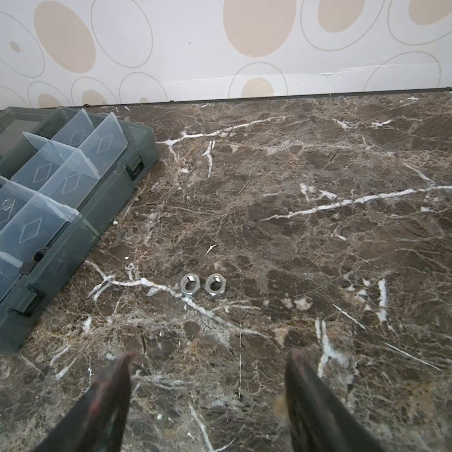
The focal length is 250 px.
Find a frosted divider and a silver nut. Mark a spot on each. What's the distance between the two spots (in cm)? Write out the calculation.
Frosted divider: pixel (73, 134), depth ≈ 38.4 cm
Silver nut: pixel (216, 283), depth ≈ 26.9 cm
Difference in the image plane ≈ 28.2 cm
Depth difference = 38.4 − 26.9 = 11.5 cm
Distance = √(difference in the image plane² + depth difference²) = √(28.2² + 11.5²) = 30.5 cm
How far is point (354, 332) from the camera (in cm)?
22.5
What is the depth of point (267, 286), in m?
0.259
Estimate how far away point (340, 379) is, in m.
0.209
